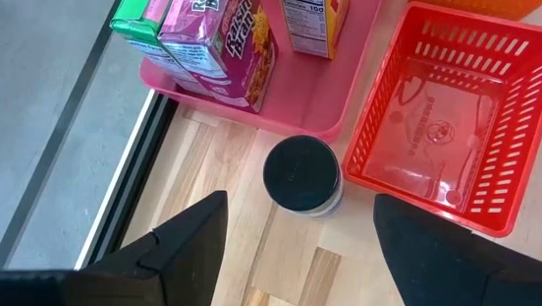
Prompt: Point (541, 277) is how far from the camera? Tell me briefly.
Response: Close to 5.4 centimetres.

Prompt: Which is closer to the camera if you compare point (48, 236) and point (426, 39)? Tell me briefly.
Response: Point (426, 39) is in front.

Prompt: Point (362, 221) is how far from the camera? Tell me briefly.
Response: The camera is 27.3 centimetres from point (362, 221).

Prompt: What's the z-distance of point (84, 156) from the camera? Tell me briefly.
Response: 133.5 centimetres.

